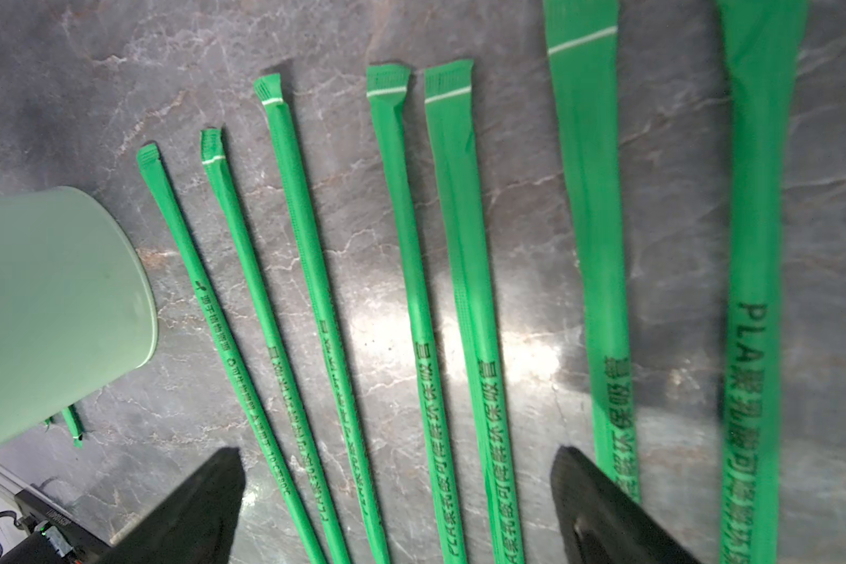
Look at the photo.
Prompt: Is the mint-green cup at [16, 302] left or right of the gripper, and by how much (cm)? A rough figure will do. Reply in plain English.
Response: 15 centimetres to the left.

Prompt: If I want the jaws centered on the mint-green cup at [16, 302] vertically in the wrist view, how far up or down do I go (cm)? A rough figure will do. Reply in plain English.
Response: Just 1 centimetre up.

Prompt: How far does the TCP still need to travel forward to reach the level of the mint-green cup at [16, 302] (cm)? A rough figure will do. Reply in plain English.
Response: Still 6 centimetres.

